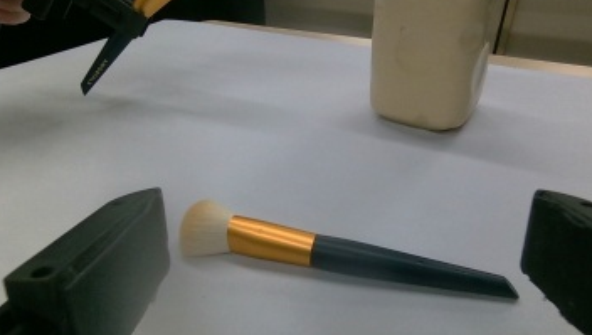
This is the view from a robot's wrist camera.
The cup at column 431, row 46 closer than 40 centimeters to the lens?
yep
Could you estimate how far pixel column 29, row 0 is from the camera? Answer in centimeters. Use a full sentence.
From the lens, pixel column 29, row 0 is about 30.3 centimeters away.
What's the depth to pixel column 559, row 165? Answer in centimeters. Use a full sentence.
From the look of it, pixel column 559, row 165 is 24.4 centimeters from the camera.
